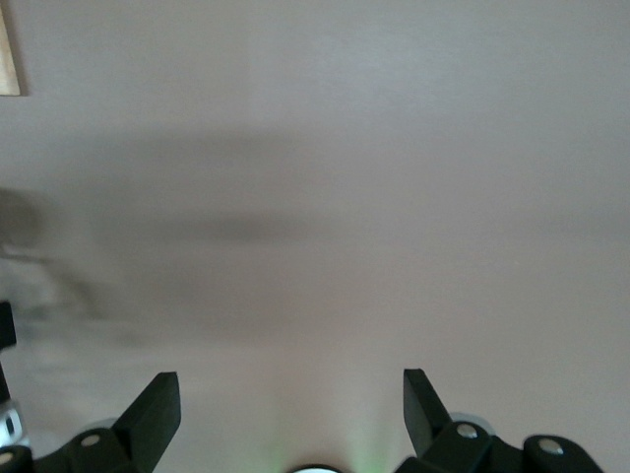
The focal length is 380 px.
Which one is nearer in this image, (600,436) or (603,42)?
(603,42)

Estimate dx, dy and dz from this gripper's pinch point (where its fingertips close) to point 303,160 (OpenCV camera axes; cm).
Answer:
(-0.7, -15.8, 31.5)

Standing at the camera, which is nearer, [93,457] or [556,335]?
[93,457]

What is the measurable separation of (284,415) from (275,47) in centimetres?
54.0

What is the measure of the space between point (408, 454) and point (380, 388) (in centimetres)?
15.2

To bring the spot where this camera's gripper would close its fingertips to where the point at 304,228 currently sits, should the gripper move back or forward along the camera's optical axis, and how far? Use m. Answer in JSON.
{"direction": "forward", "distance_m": 0.346}

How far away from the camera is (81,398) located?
605 millimetres

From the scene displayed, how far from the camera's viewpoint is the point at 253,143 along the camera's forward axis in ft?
1.55

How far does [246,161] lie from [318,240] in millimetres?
140

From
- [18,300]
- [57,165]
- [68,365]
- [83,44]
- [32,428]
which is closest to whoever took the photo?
[83,44]

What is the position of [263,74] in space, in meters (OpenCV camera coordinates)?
(-0.063, -0.192, 0.445)

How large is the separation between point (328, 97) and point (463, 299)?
0.34 metres

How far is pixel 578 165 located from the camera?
483 mm

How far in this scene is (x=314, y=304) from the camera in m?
0.55

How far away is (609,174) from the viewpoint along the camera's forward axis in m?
0.49

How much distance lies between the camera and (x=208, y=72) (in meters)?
0.44

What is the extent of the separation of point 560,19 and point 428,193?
24.0cm

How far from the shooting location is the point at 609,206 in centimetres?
50.2

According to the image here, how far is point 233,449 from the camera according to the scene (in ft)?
2.12

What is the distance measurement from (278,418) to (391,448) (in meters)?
0.20

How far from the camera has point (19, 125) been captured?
462 millimetres

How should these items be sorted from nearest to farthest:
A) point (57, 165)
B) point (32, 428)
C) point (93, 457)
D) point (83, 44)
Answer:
point (93, 457)
point (83, 44)
point (57, 165)
point (32, 428)

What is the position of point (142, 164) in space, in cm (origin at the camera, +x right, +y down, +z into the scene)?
(-22.2, -9.4, 47.9)

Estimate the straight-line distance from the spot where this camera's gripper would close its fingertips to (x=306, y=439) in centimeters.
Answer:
54.9

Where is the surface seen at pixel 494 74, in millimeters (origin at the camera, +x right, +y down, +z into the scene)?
(209, -193, 446)

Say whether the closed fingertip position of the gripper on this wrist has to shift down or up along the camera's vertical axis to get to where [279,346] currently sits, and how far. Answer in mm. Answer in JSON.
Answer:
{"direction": "down", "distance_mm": 103}

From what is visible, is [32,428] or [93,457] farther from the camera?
[32,428]
